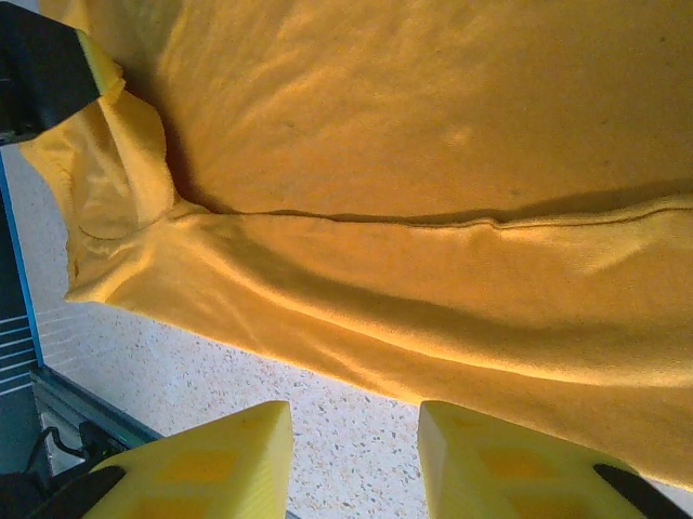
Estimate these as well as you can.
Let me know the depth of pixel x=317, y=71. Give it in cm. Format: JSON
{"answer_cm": 21}
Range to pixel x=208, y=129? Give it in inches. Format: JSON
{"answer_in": 11}
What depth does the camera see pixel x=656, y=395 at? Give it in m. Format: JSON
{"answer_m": 0.14}
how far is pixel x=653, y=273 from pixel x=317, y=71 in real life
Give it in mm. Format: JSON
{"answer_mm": 168}
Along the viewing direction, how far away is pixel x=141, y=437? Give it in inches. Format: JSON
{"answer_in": 17}
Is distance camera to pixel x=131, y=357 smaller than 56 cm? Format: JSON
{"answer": true}
